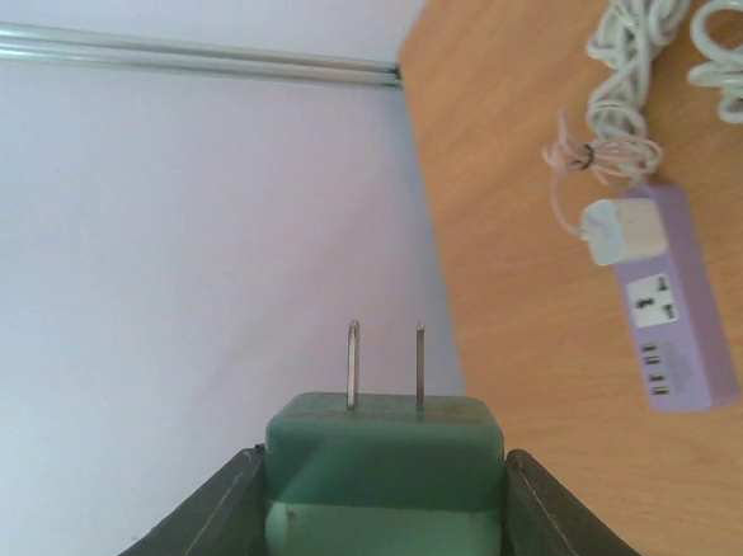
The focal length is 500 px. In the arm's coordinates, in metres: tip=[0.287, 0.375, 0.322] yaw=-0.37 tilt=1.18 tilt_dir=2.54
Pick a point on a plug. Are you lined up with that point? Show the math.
Plug: at (622, 229)
Going straight down, the gripper lands: right of the image
Gap right in the image ≈ -0.163 m
Gap up in the image ≈ 0.025 m
Image right, in the arm's axes = (cos(yaw), sin(yaw)) = (cos(-0.37), sin(-0.37)) = (0.932, -0.362)
Image up, in the arm's axes = (-sin(yaw), cos(yaw)) = (0.362, 0.932)
Move = gap right * image right + gap up * image up = -0.163 * (0.932, -0.362) + 0.025 * (0.362, 0.932) = (-0.143, 0.082) m
Goal = tip + move = (0.287, 0.375) + (-0.143, 0.082) = (0.144, 0.457) m
Distance to move = sqrt((-0.143)^2 + 0.082^2) = 0.165 m
Lined up (within 0.02 m)? 0.165 >= 0.02, so no
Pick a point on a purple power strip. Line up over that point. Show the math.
Purple power strip: at (680, 339)
Going straight down, the gripper lands: right of the image
Gap right in the image ≈ -0.142 m
Gap up in the image ≈ -0.050 m
Image right, in the arm's axes = (cos(yaw), sin(yaw)) = (cos(-0.37), sin(-0.37)) = (0.932, -0.362)
Image up, in the arm's axes = (-sin(yaw), cos(yaw)) = (0.362, 0.932)
Move = gap right * image right + gap up * image up = -0.142 * (0.932, -0.362) + (-0.050) * (0.362, 0.932) = (-0.150, 0.005) m
Goal = tip + move = (0.287, 0.375) + (-0.150, 0.005) = (0.137, 0.380) m
Distance to move = sqrt((-0.150)^2 + 0.005^2) = 0.150 m
Lined up already (within 0.02 m)? 0.150 >= 0.02, so no
